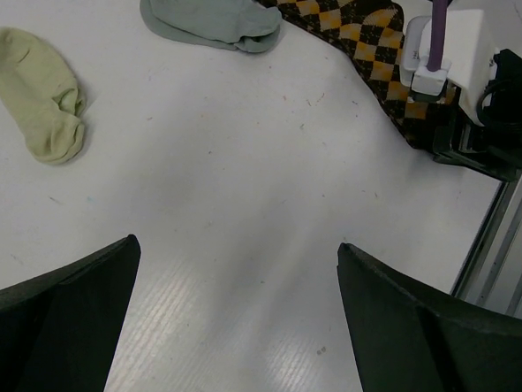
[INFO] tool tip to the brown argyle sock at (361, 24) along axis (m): 0.336
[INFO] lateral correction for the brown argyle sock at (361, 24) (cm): right: 12.9
